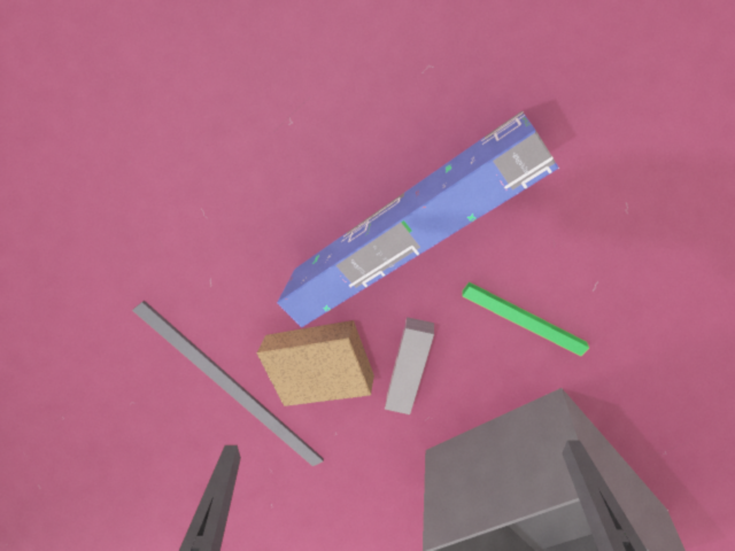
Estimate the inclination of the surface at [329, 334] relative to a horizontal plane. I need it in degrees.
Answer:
90°
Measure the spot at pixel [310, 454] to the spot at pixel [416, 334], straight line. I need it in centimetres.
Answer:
17.2 cm
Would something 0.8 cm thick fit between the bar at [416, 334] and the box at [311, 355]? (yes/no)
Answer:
Yes
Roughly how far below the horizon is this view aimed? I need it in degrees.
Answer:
58°
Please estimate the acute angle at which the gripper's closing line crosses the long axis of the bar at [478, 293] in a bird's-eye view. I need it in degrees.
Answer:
27°
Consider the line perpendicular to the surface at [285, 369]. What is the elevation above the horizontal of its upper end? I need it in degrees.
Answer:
90°
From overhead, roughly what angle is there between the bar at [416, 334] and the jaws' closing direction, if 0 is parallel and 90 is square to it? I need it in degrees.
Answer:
80°
